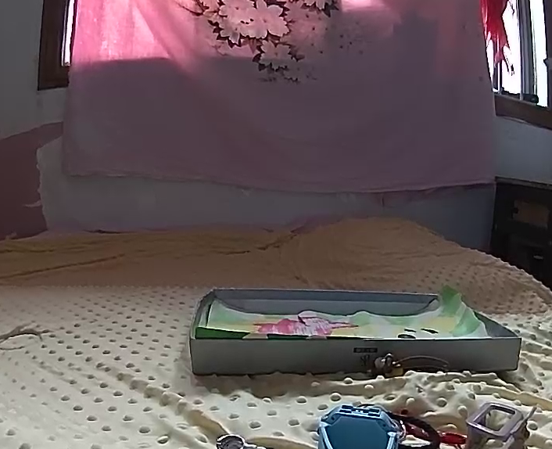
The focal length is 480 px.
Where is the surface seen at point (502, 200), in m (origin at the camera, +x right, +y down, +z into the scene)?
(0.723, -0.113, 1.441)

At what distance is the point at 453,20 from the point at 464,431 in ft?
4.824

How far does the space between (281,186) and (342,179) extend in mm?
187

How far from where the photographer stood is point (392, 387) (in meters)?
0.396

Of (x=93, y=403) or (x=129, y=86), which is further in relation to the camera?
(x=129, y=86)

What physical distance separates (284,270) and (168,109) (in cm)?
61.2

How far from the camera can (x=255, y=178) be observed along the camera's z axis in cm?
143.2

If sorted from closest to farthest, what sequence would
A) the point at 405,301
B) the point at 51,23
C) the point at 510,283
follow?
the point at 405,301
the point at 510,283
the point at 51,23

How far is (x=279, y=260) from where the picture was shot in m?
1.220

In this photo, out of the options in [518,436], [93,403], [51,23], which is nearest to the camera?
[518,436]

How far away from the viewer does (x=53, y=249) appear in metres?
1.224

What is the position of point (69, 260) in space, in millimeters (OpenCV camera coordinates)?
(-538, 77, 1188)

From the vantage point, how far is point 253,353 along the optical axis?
430 mm

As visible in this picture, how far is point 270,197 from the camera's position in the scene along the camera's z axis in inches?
57.14

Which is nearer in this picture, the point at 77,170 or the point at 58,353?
the point at 58,353

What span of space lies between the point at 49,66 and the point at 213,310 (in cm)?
113.0

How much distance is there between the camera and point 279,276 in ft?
3.654

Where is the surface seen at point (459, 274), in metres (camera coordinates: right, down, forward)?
(0.360, 0.082, 0.900)

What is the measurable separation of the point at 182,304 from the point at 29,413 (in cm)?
36.5

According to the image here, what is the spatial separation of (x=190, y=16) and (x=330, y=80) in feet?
1.529

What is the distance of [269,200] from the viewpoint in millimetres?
1453

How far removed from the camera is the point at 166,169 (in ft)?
4.611
